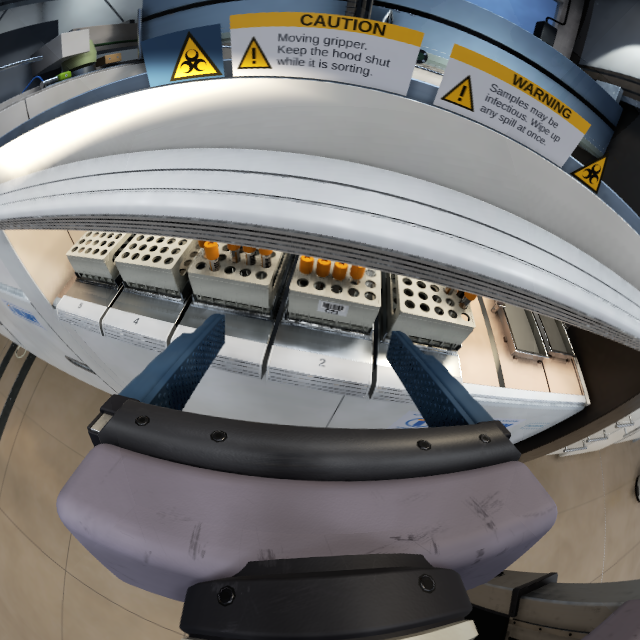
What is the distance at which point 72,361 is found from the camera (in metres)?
0.67

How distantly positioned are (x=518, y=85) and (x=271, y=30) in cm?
11.8

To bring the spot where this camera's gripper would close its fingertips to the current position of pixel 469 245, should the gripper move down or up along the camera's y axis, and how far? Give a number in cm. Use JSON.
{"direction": "up", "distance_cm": 5.6}

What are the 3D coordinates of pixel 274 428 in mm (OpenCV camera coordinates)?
(-13, 31, 73)

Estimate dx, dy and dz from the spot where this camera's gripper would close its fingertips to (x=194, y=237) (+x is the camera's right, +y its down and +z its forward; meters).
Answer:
(-0.076, -0.069, -0.042)

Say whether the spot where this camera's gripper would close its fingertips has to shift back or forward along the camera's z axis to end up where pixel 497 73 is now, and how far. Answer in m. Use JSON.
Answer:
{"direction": "back", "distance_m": 0.138}

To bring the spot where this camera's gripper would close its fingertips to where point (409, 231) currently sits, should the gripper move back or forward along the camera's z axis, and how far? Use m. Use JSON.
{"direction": "back", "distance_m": 0.070}

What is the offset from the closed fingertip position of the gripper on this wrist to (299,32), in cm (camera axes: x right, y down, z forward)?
(0.0, -14.2, -13.4)

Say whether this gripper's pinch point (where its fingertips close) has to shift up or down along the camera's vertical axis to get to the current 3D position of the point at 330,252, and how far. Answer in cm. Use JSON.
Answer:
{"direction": "up", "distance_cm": 5.3}

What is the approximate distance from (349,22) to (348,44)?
0.01m

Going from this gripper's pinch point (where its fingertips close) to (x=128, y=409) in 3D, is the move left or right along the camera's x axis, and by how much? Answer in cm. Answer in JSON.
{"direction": "left", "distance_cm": 4.9}

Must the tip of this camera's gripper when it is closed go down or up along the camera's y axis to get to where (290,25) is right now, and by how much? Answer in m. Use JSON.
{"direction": "up", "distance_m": 0.145}

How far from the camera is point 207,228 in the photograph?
0.491 ft

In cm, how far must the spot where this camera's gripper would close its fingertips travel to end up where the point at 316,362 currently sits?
12.5

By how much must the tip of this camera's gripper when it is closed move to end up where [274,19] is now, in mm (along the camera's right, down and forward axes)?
(-11, -147, -141)

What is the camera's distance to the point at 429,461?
6.4 cm

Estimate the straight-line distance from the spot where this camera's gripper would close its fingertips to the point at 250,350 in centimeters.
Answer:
14.2

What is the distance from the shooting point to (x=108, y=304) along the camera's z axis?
335 mm

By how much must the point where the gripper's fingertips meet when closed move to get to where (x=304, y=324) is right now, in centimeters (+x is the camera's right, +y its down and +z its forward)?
(-1.1, -0.7, 14.4)

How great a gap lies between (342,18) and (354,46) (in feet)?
0.05
